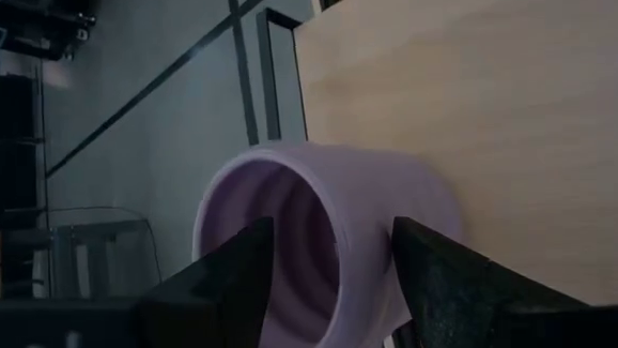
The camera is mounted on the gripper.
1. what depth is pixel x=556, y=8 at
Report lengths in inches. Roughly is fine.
6 inches.
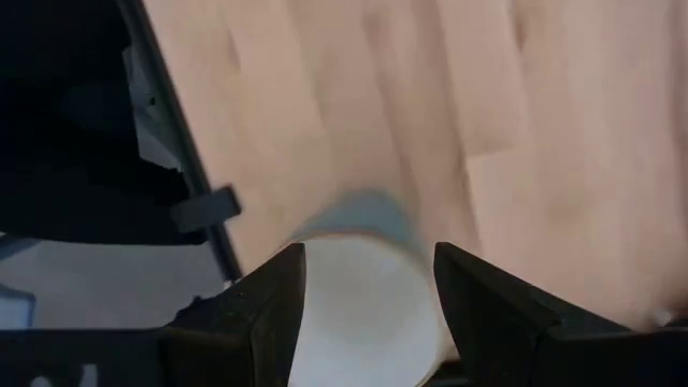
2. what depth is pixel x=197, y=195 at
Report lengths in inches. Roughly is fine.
11 inches.
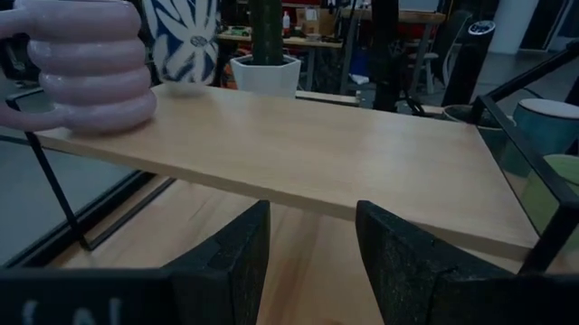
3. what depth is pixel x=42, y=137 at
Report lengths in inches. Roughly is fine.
10 inches.
